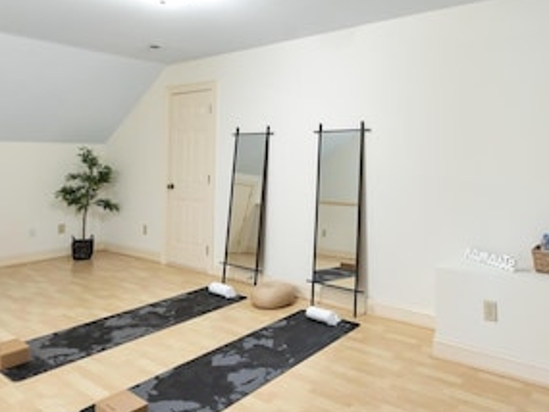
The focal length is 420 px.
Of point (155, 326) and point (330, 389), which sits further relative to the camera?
point (155, 326)

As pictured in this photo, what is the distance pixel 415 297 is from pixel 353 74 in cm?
198

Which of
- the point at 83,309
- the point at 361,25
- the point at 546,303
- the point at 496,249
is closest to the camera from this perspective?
the point at 546,303

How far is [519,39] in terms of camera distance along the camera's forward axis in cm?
253

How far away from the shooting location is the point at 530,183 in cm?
259

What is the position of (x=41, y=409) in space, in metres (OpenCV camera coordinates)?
(-1.13, 1.01, 2.67)

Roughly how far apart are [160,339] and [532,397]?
2542 millimetres

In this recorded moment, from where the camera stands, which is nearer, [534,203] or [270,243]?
[534,203]

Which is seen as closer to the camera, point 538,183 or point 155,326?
point 538,183

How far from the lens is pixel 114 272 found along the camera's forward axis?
216 inches

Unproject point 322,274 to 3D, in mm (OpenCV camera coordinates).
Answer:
(512, 596, 3966)

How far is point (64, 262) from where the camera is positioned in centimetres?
608

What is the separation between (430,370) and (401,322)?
775 millimetres

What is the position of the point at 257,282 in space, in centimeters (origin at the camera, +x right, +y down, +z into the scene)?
(-8, 74, 465)

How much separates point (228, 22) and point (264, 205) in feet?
5.95

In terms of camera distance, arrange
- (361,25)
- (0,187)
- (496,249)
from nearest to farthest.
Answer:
1. (496,249)
2. (361,25)
3. (0,187)

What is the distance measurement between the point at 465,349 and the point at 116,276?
154 inches

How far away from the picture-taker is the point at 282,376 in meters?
2.78

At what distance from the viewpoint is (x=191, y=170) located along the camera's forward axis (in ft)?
17.5

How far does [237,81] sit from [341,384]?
3.26m

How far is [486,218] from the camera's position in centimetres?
283

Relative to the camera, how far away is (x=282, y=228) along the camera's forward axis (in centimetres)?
436

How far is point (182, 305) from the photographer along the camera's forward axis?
166 inches
